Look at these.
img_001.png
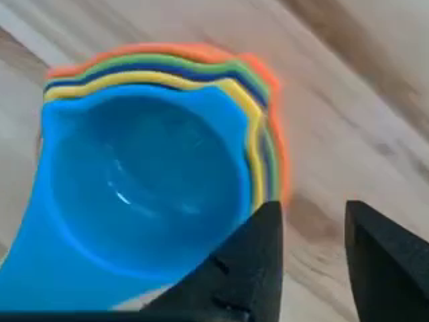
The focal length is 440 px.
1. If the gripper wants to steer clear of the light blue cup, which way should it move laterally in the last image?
right
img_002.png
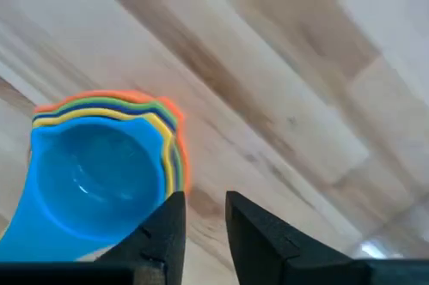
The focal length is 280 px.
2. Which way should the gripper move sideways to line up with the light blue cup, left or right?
left
